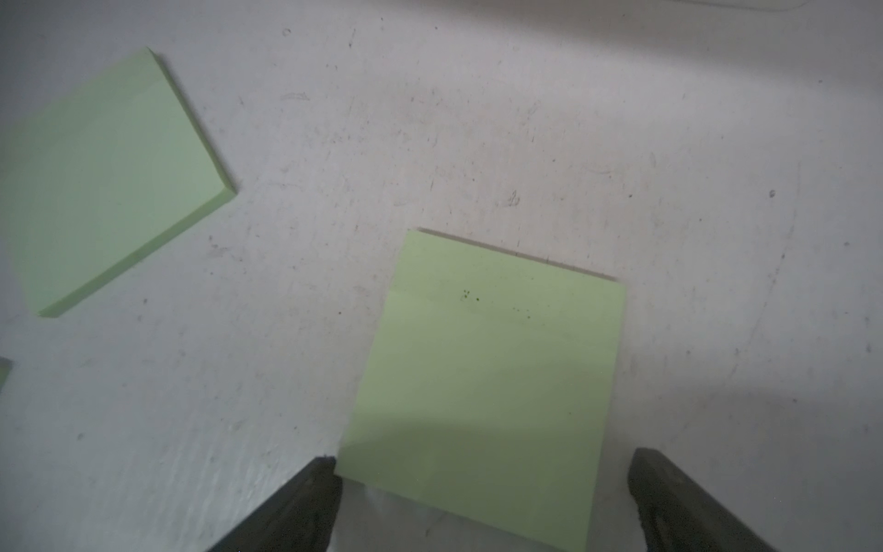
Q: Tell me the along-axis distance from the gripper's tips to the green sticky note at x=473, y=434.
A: Roughly 0.7 centimeters
